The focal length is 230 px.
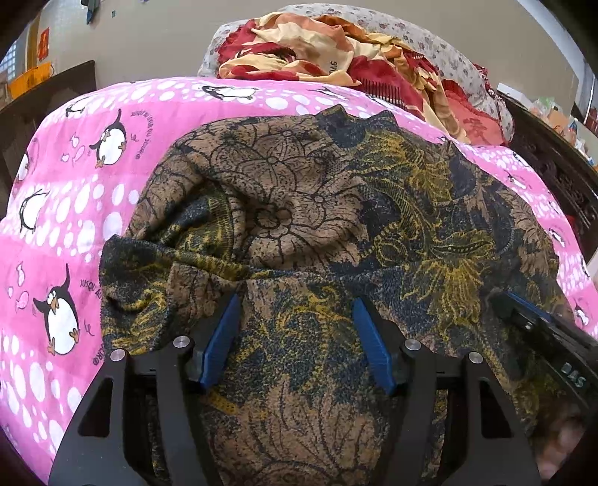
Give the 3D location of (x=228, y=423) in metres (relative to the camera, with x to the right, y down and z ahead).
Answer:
(-0.027, 0.072, 0.069)

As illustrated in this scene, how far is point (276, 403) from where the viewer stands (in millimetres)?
79

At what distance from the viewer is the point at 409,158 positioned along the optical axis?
133 mm

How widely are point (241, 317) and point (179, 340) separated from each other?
34mm

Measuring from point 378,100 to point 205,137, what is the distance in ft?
0.99

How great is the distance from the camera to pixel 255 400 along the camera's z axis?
78mm

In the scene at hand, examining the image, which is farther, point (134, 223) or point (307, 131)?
point (307, 131)

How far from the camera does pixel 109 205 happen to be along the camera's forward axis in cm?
11.8

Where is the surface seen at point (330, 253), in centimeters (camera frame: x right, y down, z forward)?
(1.8, 0.4, 11.8)

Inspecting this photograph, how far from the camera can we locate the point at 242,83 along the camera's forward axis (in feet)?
0.67

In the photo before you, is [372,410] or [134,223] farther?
[134,223]

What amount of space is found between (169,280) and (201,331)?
31mm

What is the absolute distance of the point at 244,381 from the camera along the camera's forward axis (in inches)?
3.27

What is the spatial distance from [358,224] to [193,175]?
0.10 meters

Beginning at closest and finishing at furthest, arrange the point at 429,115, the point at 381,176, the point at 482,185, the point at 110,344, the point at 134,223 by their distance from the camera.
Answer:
1. the point at 110,344
2. the point at 134,223
3. the point at 381,176
4. the point at 482,185
5. the point at 429,115

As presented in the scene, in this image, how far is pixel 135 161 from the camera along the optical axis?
0.13 meters

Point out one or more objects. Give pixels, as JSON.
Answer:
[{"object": "flowered pillow", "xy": [430, 41]}, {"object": "pink penguin-print bedspread", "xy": [75, 194]}]

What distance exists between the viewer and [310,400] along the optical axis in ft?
0.27
